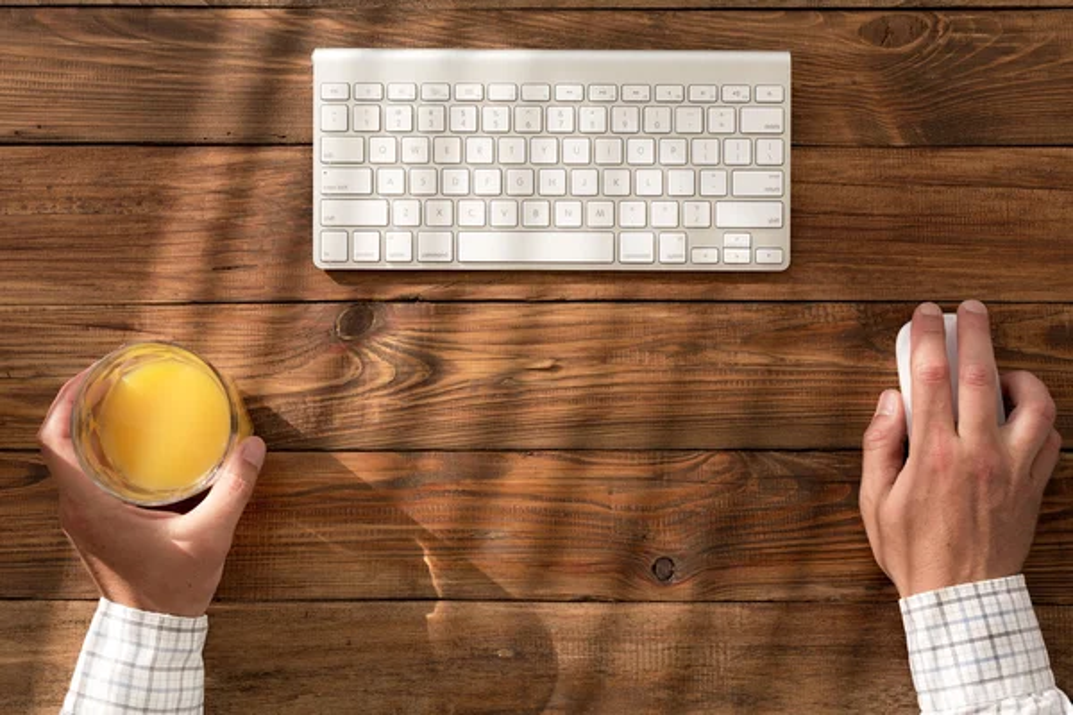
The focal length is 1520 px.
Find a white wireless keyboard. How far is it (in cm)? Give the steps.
Position in the image: (549, 161)
Edges: (313, 158), (789, 161)
Size in pixels = √((789 - 313)² + (161 - 158)²) = 476 px
Actual size ≈ 27.5 cm
Distance from the camera = focal length · actual size / size in pixels = 1520 · 27.5 / 476 = 87.8 cm
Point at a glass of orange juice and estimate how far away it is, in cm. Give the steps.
Position in the image: (156, 424)
Edges: (72, 429), (247, 415)
Size in pixels = √((247 - 72)² + (429 - 415)²) = 176 px
Actual size ≈ 9.5 cm
Distance from the camera = focal length · actual size / size in pixels = 1520 · 9.5 / 176 = 82.0 cm
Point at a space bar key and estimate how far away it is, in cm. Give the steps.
Position in the image: (535, 247)
Edges: (458, 245), (614, 247)
Size in pixels = √((614 - 458)² + (247 - 245)²) = 156 px
Actual size ≈ 9.0 cm
Distance from the camera = focal length · actual size / size in pixels = 1520 · 9.0 / 156 = 87.7 cm
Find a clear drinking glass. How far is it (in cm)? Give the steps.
Position in the image: (97, 428)
Edges: (74, 445), (236, 390)
Size in pixels = √((236 - 74)² + (445 - 390)²) = 171 px
Actual size ≈ 9.3 cm
Distance from the camera = focal length · actual size / size in pixels = 1520 · 9.3 / 171 = 82.7 cm
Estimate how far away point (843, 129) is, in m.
0.891
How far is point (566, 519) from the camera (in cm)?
88.2
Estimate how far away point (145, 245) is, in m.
0.888
